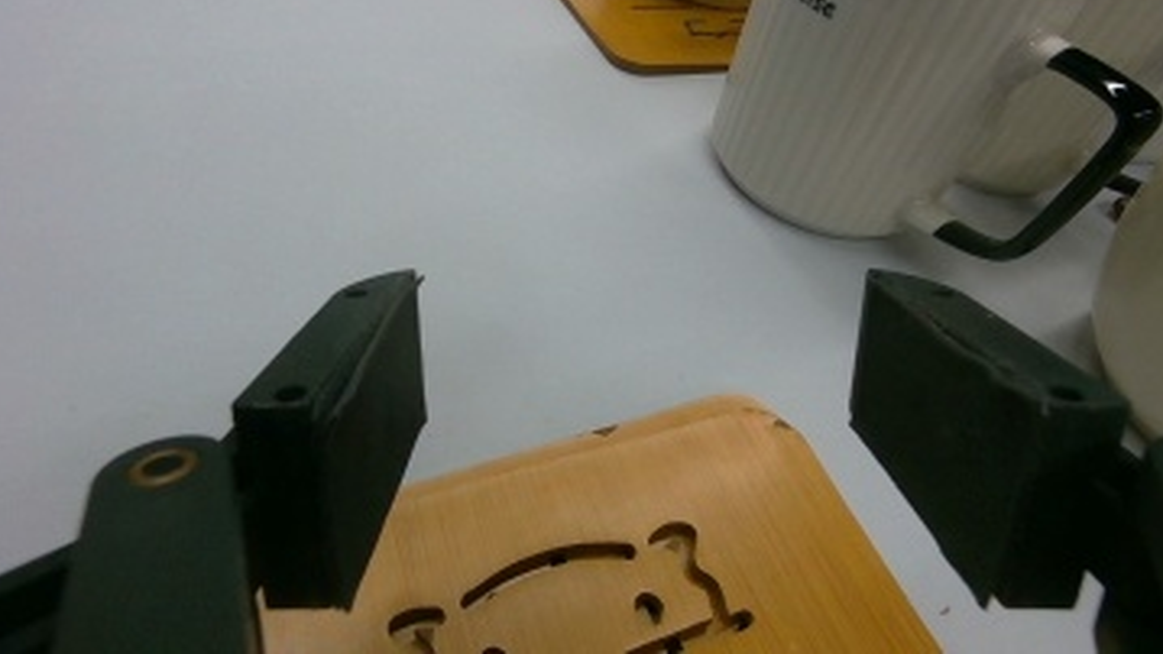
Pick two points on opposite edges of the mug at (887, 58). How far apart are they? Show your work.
Physical span: about 10.9 cm
Endpoints: (752, 13), (1139, 142)
Apparent span = sqrt((1139 - 752)^2 + (142 - 13)^2) = 408 px
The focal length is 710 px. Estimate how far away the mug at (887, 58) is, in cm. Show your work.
Distance = focal length * physical span / apparent span = 710 * 10.9 / 408 = 19.0 cm
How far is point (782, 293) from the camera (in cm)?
21.9
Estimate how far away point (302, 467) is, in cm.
6.7
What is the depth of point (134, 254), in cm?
18.4
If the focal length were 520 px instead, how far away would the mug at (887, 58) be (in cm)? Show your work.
Distance = focal length * physical span / apparent span = 520 * 10.9 / 408 = 13.9 cm
